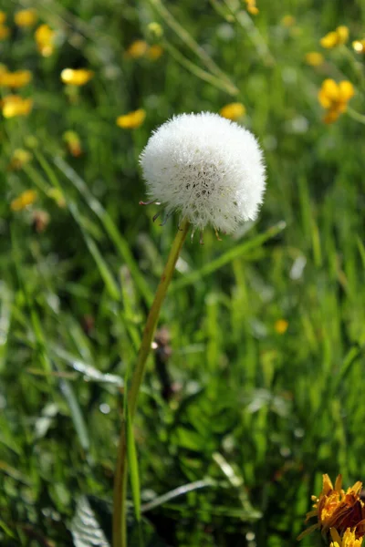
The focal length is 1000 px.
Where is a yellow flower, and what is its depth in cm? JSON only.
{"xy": [335, 98], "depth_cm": 54.4}
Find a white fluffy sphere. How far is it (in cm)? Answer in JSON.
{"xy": [205, 170], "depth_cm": 32.9}
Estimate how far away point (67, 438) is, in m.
0.479
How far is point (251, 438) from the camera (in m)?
0.469
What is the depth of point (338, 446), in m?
0.446
